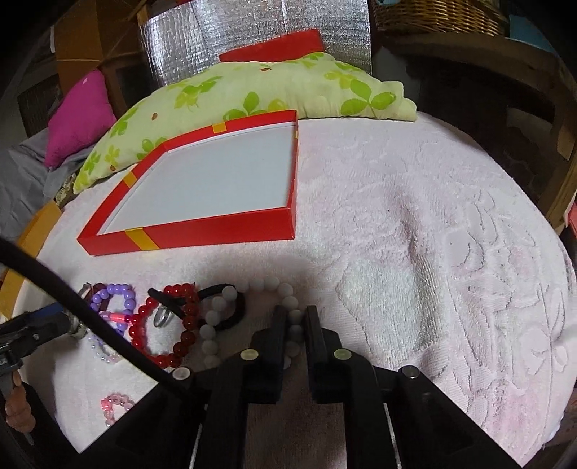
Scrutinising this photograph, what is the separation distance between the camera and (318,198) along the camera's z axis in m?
0.200

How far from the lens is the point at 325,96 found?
0.325 meters

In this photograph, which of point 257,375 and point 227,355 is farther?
point 227,355

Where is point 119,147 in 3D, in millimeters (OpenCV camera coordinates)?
(-409, -252, 356)

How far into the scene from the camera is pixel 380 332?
0.115 m

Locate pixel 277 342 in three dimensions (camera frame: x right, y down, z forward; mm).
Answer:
(-6, 34, 81)

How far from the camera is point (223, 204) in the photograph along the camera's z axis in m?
0.202

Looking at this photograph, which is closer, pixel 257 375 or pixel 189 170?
pixel 257 375

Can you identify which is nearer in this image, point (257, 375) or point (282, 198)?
point (257, 375)

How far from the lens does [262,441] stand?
3.32 inches

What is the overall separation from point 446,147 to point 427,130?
0.074 metres

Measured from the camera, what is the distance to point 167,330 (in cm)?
12.9

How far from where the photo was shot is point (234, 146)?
29.2cm

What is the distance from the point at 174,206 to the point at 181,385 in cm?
21.2

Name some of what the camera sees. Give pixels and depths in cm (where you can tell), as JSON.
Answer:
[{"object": "white bead bracelet", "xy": [216, 318]}, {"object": "red tray", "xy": [202, 231], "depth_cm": 15.9}]

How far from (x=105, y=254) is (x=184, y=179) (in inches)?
5.45

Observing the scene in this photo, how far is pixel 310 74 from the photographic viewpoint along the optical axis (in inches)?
12.28

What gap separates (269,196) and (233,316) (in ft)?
0.388
